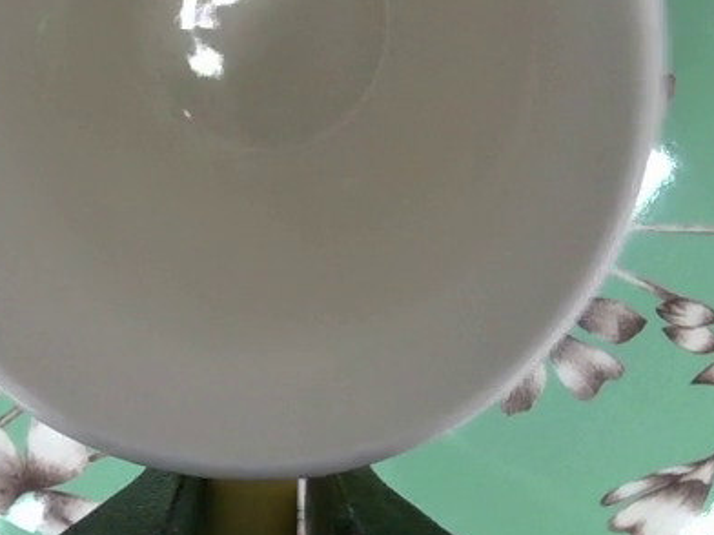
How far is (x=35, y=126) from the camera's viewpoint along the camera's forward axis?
0.323ft

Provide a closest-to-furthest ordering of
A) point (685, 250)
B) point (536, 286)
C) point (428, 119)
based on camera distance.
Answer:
point (536, 286) < point (428, 119) < point (685, 250)

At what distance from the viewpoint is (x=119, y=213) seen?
0.11 meters

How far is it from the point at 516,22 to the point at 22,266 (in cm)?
6.4

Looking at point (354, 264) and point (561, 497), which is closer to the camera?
point (354, 264)

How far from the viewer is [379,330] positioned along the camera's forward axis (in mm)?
98

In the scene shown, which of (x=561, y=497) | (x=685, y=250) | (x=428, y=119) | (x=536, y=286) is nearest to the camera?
(x=536, y=286)

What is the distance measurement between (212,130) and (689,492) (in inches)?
6.69

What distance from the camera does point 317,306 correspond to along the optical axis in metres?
0.10

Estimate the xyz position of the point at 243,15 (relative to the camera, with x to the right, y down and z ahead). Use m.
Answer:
(-0.018, -0.039, 0.126)

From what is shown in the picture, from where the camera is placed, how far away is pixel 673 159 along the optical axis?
0.19m

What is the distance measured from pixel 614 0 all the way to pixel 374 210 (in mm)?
42

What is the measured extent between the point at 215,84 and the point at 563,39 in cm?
5.9

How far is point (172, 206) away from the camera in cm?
11.4

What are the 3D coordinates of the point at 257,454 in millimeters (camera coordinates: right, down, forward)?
(-11, 21, 86)

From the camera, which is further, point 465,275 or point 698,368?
point 698,368

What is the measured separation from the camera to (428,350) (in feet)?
0.31

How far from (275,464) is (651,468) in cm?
16.3

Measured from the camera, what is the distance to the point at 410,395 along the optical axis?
0.09 m

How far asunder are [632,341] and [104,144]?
0.475ft

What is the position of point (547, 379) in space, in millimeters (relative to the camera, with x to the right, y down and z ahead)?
(48, 29, 207)

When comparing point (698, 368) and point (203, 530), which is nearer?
point (203, 530)

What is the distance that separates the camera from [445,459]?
0.22m
